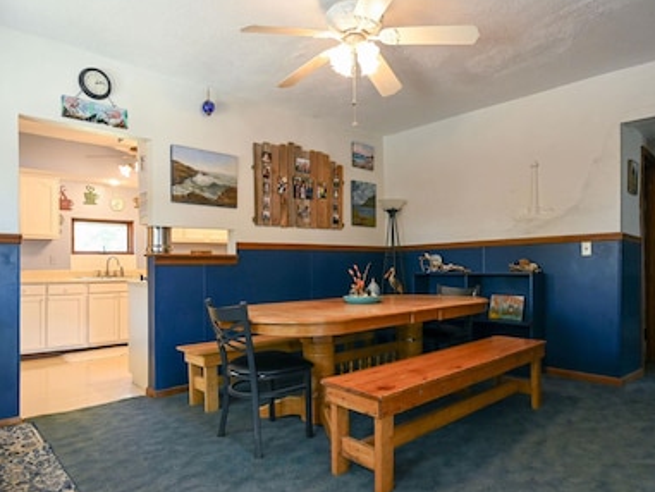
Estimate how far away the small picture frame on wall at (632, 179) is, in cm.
392.2
